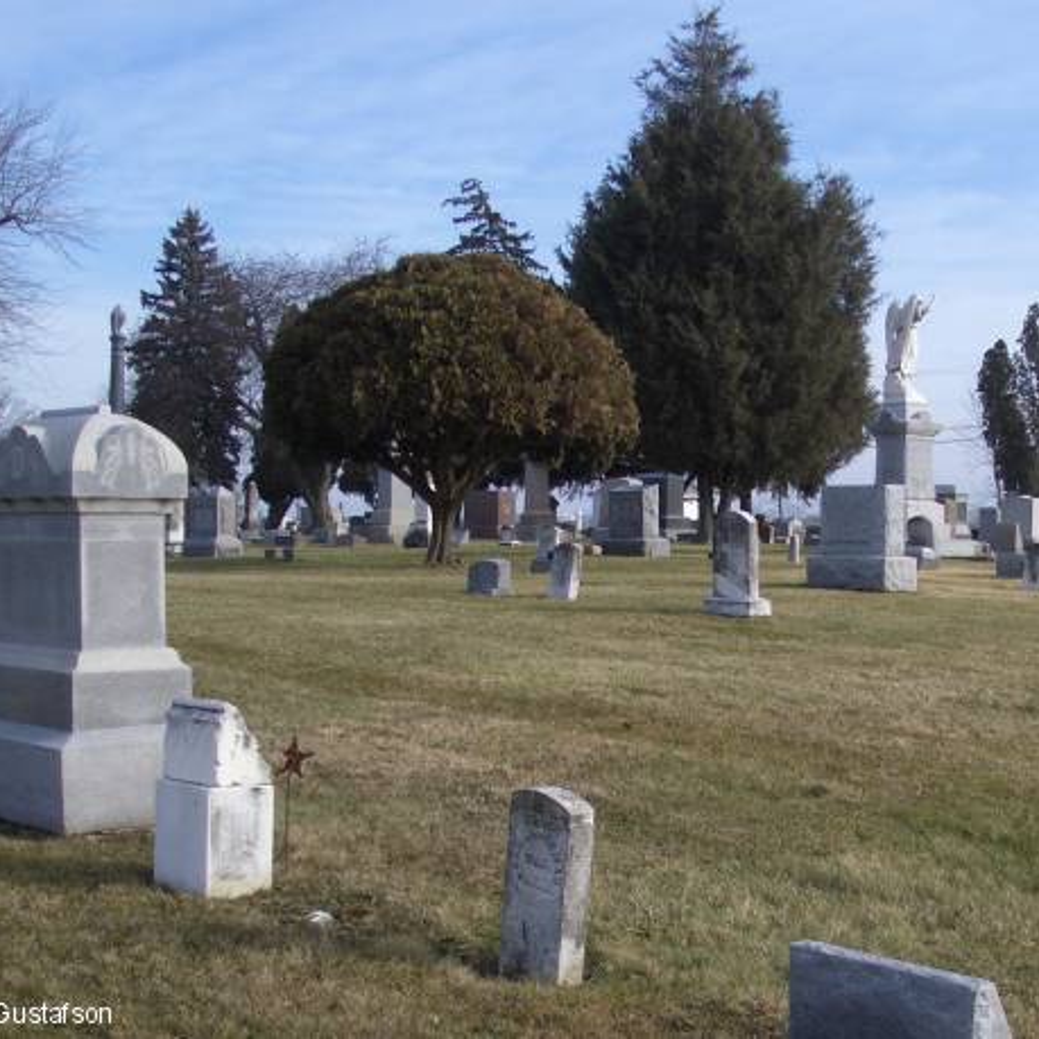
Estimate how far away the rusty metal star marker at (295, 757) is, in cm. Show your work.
Edges: (298, 736), (280, 776)
Actual span parallel to the image plane ≈ 18.4 cm
Span in pixels = √((298 − 280)² + (776 − 736)²) = 44 px
Focal length ≈ 1440 px
Depth = focal length × actual span / span in pixels = 1440 × 18.4 / 44 = 602.2 cm
